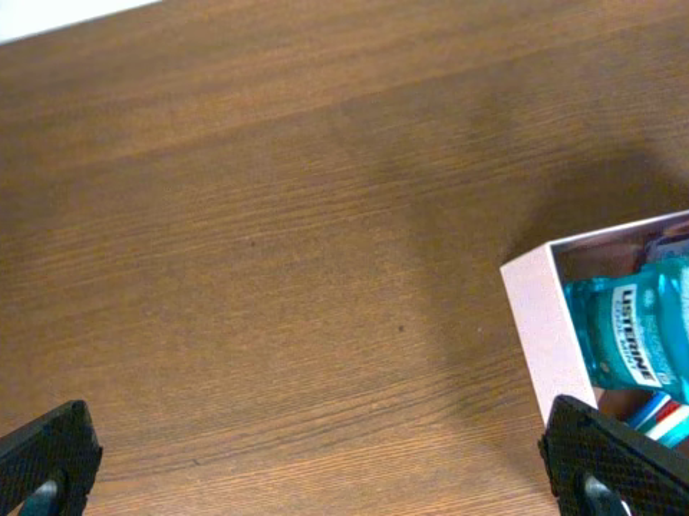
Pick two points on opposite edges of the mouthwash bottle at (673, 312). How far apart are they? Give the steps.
True size: about 7.4 cm
Edges: (673, 258), (673, 397)
Size in pixels = 397 - 258 = 139 px
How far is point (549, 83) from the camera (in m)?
0.39
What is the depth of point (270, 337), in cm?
37.0
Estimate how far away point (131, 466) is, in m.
0.36
